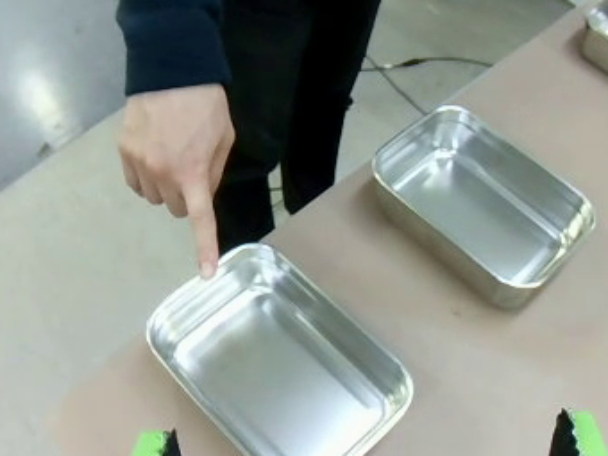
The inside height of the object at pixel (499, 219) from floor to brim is 5.1cm.
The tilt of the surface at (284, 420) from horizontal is 1 degree.
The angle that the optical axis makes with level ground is 56 degrees.
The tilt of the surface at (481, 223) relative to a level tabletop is 0 degrees.
